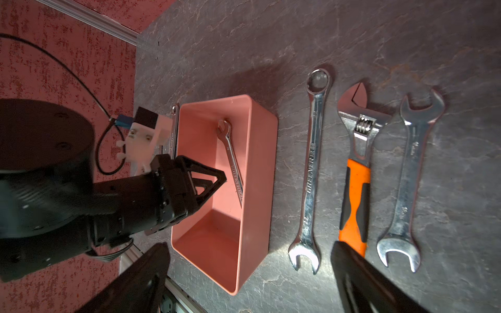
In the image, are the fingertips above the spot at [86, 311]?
yes
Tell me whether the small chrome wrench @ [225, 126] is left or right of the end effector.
left
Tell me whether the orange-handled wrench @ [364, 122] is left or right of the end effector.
right
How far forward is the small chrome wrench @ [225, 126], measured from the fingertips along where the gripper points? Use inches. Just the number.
11
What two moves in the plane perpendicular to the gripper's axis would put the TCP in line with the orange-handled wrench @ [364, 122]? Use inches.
right 5, up 1
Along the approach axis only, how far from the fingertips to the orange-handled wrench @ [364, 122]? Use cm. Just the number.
14
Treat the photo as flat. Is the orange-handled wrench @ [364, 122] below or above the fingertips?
above
